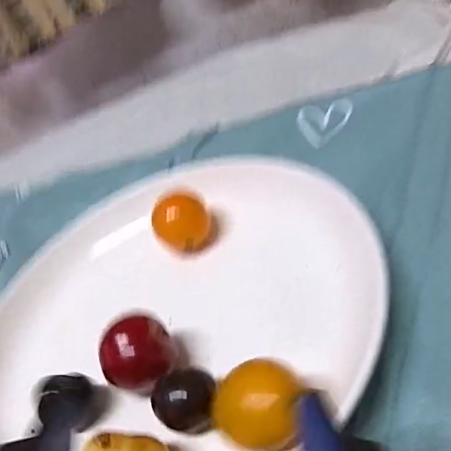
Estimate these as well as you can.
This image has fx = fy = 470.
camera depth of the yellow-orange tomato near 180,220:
285 mm
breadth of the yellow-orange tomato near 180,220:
41 mm
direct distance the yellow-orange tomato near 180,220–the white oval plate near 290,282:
81 mm
